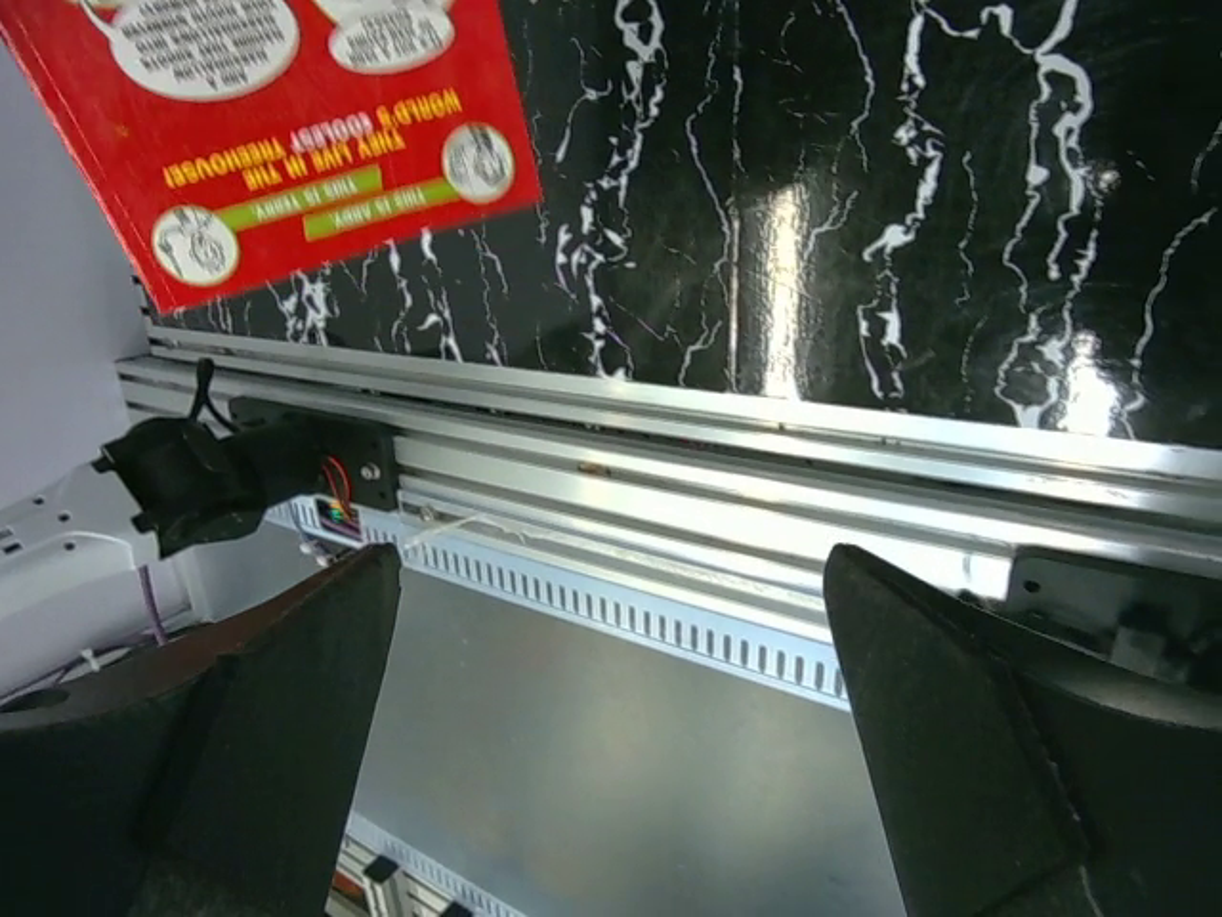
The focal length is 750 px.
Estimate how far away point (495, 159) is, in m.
0.245
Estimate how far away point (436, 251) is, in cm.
46.9
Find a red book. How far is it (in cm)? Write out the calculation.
Position in the image: (256, 142)
Endpoints: (73, 155), (531, 155)
Size in pixels = 531 - 73 = 458 px
Real size ≈ 13.1 cm
Depth = focal length × real size / size in pixels = 750 × 13.1 / 458 = 21.5 cm
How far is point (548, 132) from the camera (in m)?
0.398
